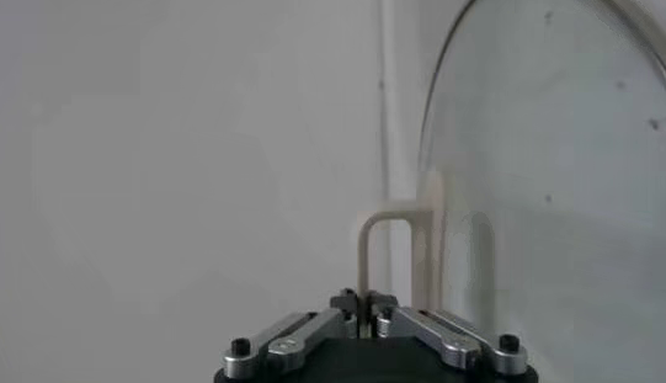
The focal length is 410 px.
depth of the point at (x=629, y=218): 11.6 centimetres
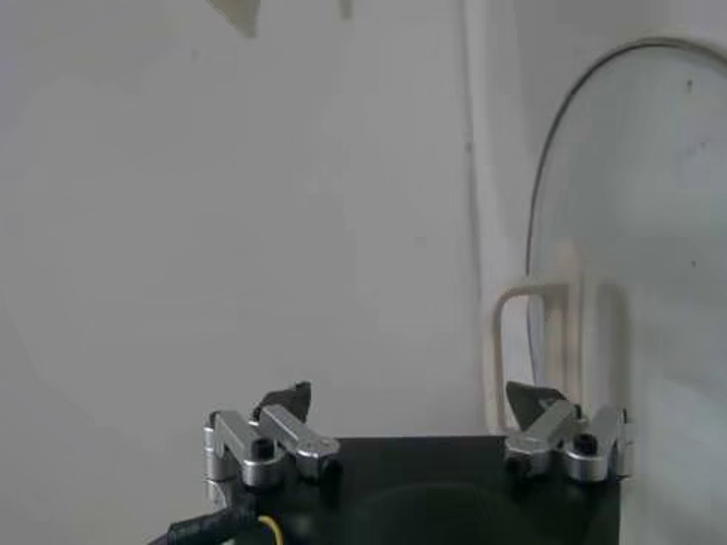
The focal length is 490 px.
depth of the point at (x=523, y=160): 38.6 centimetres
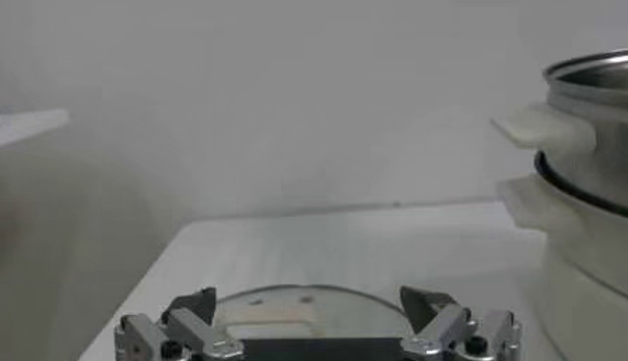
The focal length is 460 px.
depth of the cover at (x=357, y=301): 47.5 centimetres
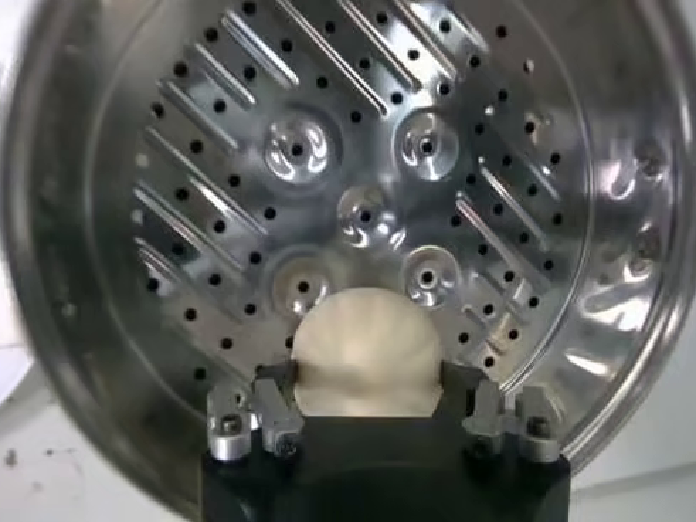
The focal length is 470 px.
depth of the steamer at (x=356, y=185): 25.1 centimetres
